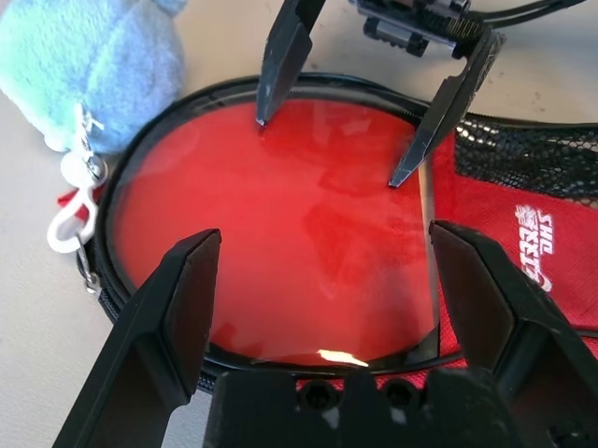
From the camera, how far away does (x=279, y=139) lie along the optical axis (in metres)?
0.206

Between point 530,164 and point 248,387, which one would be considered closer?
point 248,387

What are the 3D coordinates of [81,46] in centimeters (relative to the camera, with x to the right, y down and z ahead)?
(-10.6, -8.7, 17.7)

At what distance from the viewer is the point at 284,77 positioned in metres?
0.201

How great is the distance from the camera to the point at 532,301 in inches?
3.02

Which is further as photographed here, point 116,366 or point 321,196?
point 321,196

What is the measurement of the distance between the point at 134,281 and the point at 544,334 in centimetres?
15.4

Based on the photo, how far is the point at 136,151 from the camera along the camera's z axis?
0.204m

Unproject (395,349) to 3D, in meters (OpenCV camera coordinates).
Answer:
(0.039, 0.050, 0.147)

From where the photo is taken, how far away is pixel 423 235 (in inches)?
6.83

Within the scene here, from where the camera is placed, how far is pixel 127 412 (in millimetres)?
69

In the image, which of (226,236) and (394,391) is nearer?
(394,391)

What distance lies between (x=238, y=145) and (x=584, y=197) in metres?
0.176

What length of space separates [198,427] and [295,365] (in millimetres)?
42

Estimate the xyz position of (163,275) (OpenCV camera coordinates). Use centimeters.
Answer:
(-3.4, 1.3, 9.1)

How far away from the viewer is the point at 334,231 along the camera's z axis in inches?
6.90

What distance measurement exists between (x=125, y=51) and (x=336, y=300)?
0.534 feet

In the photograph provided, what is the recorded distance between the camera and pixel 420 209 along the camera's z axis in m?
0.181

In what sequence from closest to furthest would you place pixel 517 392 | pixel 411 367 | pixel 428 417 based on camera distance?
pixel 428 417 → pixel 517 392 → pixel 411 367

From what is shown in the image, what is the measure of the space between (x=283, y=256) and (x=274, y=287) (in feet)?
0.051

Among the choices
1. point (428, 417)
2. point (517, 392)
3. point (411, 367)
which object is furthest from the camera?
point (411, 367)

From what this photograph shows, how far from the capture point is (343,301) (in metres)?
0.158

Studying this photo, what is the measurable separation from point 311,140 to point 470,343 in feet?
0.468
